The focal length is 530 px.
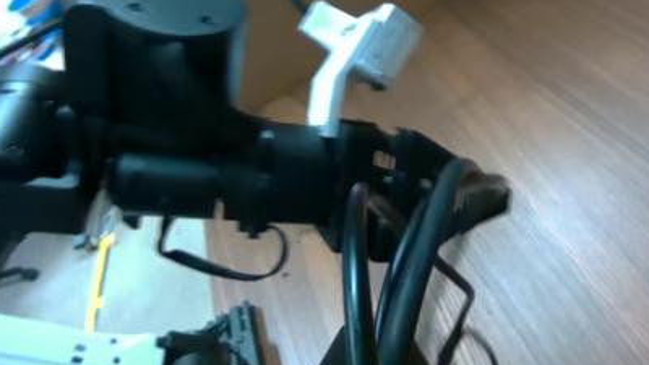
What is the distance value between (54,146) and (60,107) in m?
0.019

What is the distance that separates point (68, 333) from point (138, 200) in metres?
0.250

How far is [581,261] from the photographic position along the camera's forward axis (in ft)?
1.701

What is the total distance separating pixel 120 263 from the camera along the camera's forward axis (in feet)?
7.183

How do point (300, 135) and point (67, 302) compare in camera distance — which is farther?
point (67, 302)

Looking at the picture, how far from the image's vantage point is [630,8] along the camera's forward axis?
69.1 cm

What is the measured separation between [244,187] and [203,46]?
0.077 m

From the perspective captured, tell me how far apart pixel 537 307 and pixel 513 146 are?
21.7 centimetres

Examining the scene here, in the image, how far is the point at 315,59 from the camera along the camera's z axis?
0.945m

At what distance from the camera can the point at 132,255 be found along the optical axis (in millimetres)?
2179

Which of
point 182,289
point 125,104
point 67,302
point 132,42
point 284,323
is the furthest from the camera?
point 67,302

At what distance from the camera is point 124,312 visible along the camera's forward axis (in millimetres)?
2001

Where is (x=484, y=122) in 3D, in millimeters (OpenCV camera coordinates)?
(218, -81, 693)

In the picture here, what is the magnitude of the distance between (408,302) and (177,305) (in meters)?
1.908

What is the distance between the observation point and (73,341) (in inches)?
17.72

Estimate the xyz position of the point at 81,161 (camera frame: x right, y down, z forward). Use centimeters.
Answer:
(-11.1, -1.0, 25.4)

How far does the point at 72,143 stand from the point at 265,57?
70.2cm

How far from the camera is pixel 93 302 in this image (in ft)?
6.969

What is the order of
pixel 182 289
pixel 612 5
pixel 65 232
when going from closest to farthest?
pixel 65 232
pixel 612 5
pixel 182 289

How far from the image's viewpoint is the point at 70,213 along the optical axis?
25.4 centimetres

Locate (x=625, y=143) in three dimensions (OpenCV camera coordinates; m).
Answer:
(0.347, -0.044, 0.572)

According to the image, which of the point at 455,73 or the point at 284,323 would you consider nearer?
the point at 284,323
